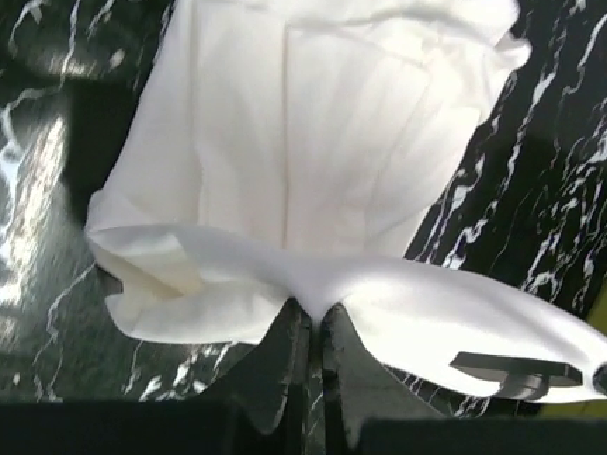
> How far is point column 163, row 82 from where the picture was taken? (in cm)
28 cm.
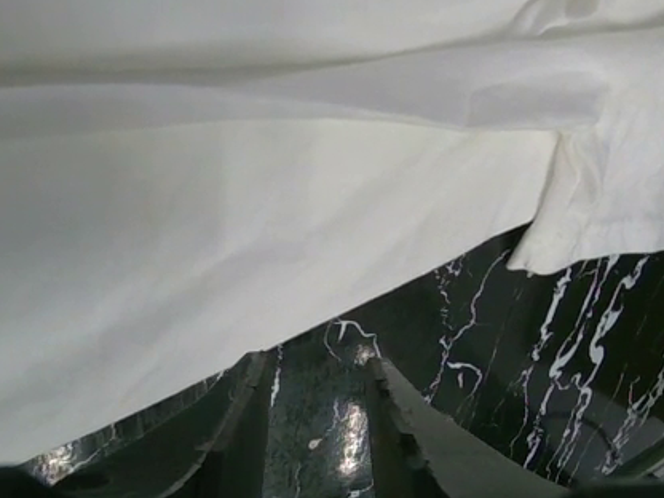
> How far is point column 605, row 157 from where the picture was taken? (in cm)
28 cm.
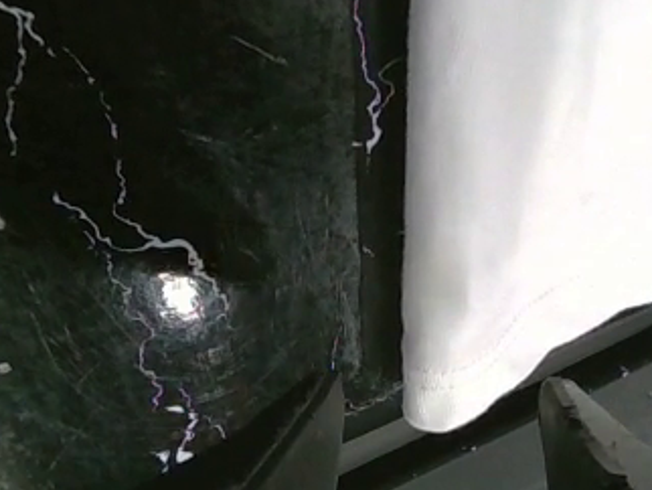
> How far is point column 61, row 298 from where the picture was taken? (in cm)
14 cm.
